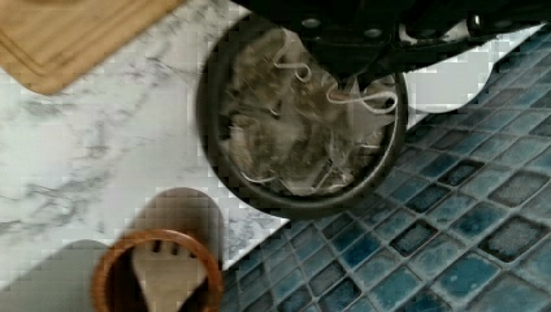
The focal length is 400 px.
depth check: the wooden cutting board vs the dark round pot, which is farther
the wooden cutting board
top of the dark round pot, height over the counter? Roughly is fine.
14 centimetres
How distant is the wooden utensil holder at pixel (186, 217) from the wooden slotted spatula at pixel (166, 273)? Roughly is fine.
5 centimetres
